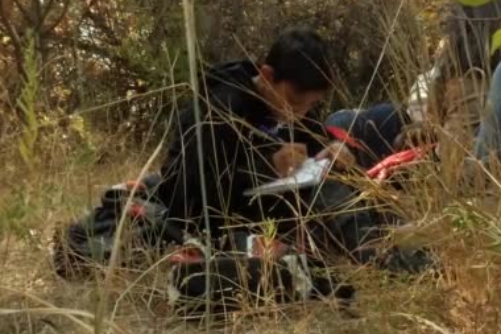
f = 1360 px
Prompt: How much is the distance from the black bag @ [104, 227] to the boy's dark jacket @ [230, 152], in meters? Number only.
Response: 0.51

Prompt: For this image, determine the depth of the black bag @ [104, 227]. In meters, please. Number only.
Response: 4.52

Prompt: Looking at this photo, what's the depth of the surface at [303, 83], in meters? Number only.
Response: 4.97

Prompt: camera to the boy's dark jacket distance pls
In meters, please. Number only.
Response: 4.69

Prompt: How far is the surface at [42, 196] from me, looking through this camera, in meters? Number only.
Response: 4.06

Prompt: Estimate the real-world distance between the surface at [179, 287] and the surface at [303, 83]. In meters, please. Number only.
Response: 1.26

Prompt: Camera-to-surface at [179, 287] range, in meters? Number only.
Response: 3.96

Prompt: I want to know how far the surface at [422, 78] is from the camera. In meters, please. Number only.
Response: 3.87

